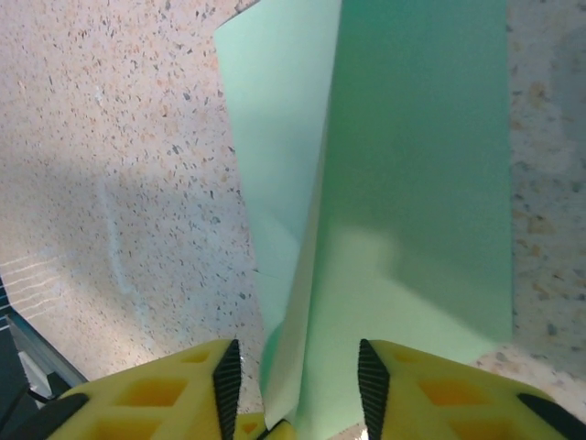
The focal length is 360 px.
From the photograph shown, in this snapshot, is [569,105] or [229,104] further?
[229,104]

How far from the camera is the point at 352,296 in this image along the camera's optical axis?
0.123 meters

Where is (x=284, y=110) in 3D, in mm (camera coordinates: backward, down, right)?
(-121, -38, -3)

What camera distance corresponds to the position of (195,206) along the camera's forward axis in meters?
0.169

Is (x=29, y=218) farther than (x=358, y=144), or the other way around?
(x=29, y=218)

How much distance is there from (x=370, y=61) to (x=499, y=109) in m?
0.036

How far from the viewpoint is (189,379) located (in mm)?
68

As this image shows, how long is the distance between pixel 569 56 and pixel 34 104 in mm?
317

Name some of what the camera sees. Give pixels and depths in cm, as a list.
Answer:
- paper [403, 183]: 10.1 cm

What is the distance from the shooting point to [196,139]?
155 mm

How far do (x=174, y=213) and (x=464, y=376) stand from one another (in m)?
0.152

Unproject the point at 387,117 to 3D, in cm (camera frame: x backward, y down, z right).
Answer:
(-9.9, -2.9, 2.6)

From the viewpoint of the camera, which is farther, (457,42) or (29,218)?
(29,218)

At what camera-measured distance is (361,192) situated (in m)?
0.110

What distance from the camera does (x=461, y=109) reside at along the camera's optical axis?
87 millimetres

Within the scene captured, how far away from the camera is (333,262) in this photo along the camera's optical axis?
4.88 inches

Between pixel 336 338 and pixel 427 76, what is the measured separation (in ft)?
0.304

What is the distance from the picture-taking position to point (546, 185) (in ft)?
0.265
